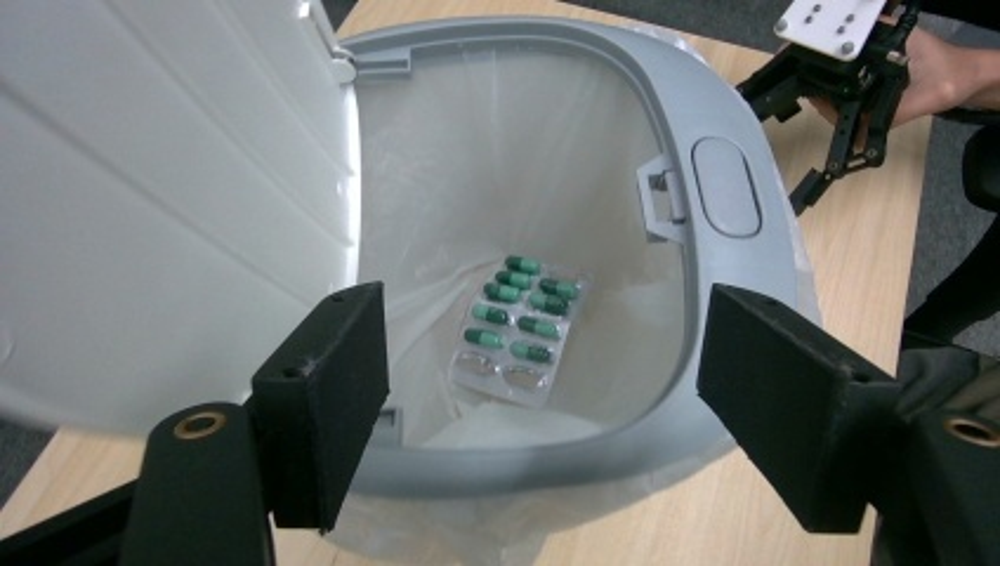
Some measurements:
### Looking at the green-capsule blister pack, how wide is it?
0.055 metres

### How much distance separates the camera from the green-capsule blister pack?
0.269 metres

### Could you tell me how long the green-capsule blister pack is in the real world?
0.077 metres

### Which is farther away in this picture, the white lid or the oval grey push button?
The oval grey push button

